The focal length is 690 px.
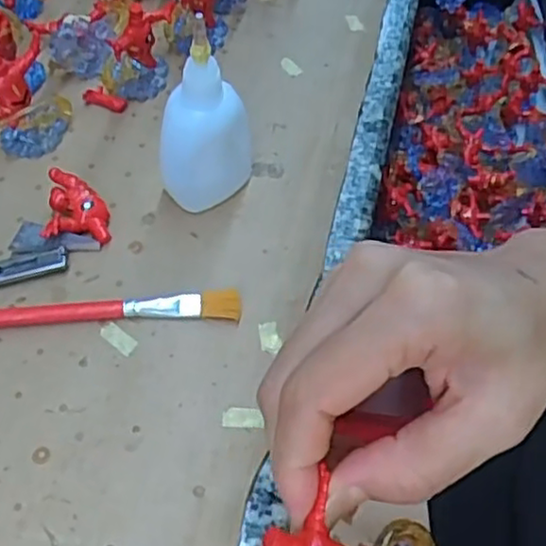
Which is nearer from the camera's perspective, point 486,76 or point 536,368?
point 536,368

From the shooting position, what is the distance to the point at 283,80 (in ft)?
1.244

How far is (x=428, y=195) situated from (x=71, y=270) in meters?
0.370

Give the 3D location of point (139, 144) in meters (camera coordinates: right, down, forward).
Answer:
(-0.070, -0.068, 0.355)

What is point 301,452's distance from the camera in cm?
19.3

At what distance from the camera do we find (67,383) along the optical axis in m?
0.283

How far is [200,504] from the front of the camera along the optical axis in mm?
260

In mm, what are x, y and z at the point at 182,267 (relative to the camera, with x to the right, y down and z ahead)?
(-41, -2, 312)

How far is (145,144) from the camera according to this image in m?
0.355

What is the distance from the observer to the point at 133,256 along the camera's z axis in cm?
31.6

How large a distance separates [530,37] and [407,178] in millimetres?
273

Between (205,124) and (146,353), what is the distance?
101 millimetres

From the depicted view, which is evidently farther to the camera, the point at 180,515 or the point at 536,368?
the point at 180,515

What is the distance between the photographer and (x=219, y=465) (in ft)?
0.880

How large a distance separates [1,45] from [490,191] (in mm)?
430

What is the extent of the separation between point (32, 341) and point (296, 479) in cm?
14.9

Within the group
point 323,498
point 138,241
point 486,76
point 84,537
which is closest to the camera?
point 323,498

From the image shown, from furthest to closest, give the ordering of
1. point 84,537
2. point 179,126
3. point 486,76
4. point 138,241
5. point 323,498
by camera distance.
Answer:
1. point 486,76
2. point 138,241
3. point 179,126
4. point 84,537
5. point 323,498

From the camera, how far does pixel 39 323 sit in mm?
292

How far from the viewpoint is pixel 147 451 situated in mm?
268

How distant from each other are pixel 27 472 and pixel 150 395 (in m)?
0.054

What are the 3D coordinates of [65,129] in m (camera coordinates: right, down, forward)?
(-0.109, -0.075, 0.354)

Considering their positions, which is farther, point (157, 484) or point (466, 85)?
point (466, 85)
